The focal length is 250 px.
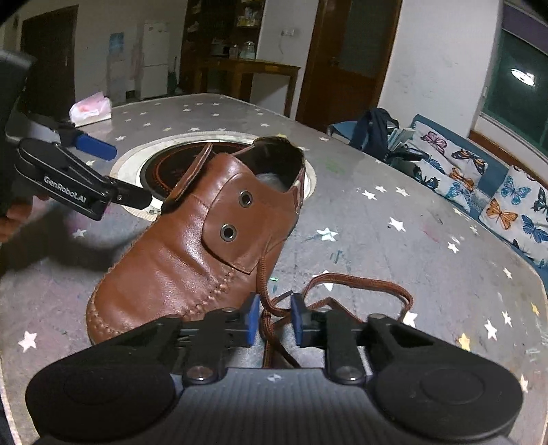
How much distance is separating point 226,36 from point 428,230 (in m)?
4.094

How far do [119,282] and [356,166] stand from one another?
445mm

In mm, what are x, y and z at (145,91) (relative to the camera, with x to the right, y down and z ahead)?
(-2067, -2363, 3246)

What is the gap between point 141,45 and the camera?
269.5 cm

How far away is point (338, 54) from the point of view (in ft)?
6.686

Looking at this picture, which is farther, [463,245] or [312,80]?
[312,80]

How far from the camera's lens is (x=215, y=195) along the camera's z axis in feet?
0.559

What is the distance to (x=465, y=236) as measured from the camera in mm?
345

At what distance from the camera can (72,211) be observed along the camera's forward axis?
0.798ft

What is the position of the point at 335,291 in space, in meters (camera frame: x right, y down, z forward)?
(0.056, 0.049, 0.220)

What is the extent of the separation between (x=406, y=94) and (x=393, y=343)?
213.3 centimetres

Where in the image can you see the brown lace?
(363, 284)

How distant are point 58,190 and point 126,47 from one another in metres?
4.617

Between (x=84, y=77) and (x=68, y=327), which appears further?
(x=84, y=77)

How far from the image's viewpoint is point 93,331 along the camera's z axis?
11.4cm

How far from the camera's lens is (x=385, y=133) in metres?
1.105

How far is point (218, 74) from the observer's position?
3128 millimetres
